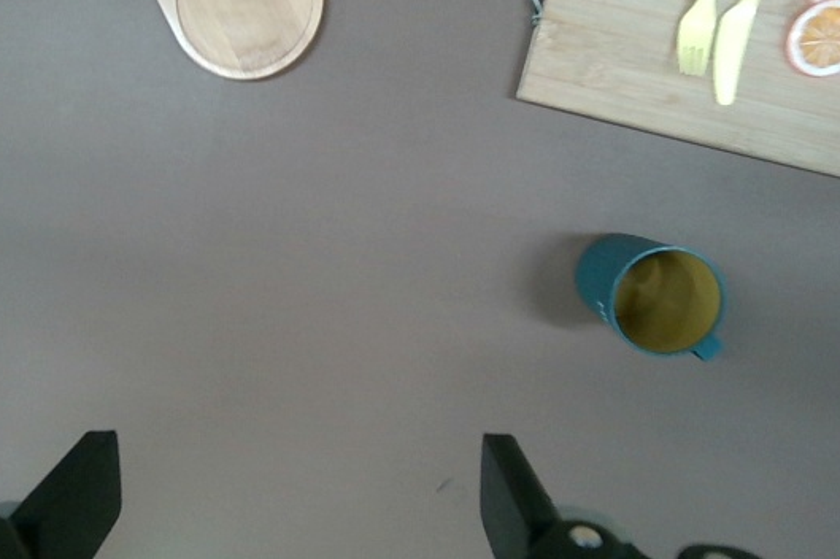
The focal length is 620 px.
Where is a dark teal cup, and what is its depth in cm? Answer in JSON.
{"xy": [656, 291], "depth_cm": 52.3}
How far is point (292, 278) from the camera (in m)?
0.566
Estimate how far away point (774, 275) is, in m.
0.529
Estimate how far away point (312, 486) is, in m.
0.591
